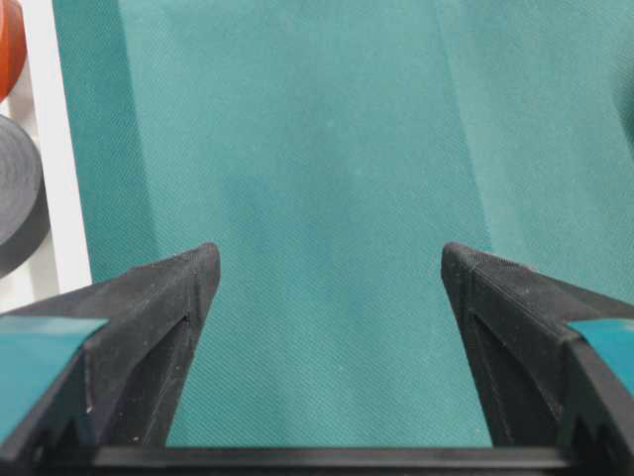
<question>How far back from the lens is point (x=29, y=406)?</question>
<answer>8.9 centimeters.</answer>
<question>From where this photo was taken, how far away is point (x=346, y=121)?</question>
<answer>25.5 centimeters.</answer>
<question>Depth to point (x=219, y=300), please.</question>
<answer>24.6 centimeters.</answer>
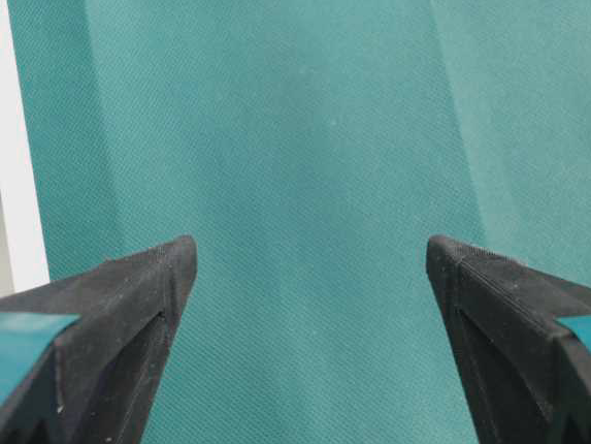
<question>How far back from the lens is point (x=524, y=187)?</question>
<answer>23.2 centimeters.</answer>
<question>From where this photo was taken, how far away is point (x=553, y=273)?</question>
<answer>22.7 centimeters.</answer>
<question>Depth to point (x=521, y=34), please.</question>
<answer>24.1 centimeters.</answer>
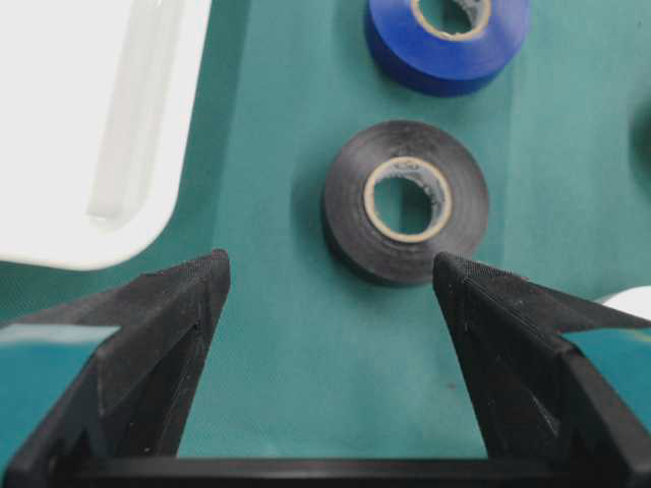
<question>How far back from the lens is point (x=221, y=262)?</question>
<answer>15.6 centimeters.</answer>
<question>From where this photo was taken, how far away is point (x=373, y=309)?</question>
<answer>27.6 centimeters.</answer>
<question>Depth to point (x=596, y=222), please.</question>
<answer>29.9 centimeters.</answer>
